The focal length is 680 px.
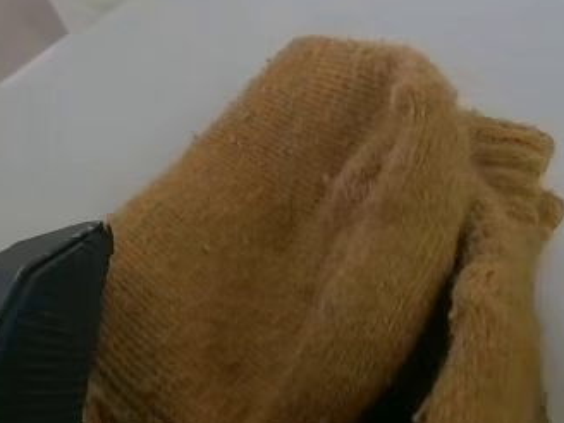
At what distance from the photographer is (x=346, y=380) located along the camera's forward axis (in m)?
0.082

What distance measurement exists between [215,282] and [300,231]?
1.5cm

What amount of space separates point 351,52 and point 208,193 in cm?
3.7

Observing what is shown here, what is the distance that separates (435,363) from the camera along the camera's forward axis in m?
0.084

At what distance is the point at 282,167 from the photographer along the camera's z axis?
11.4 centimetres

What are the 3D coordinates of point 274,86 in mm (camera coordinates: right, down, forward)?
(-1, -23, 123)

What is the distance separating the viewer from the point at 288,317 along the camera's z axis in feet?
0.310

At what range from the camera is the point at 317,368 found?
8.3cm

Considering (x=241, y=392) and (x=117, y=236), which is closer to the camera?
(x=241, y=392)

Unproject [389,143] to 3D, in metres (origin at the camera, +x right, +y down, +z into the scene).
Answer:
(0.016, -0.010, 0.102)

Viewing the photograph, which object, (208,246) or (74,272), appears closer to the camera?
(74,272)

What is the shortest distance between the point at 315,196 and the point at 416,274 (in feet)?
0.092

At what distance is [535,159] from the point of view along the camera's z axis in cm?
11.4

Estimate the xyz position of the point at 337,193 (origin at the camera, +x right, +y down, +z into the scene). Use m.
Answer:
(0.009, -0.003, 0.105)

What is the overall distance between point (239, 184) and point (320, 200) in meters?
0.015

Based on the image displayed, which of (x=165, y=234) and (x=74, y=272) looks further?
(x=165, y=234)

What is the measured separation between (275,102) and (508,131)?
4.1 centimetres

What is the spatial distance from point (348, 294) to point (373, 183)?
0.021 metres

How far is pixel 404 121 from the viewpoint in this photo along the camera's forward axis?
0.335 ft

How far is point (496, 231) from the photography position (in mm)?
93

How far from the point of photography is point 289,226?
0.352 ft
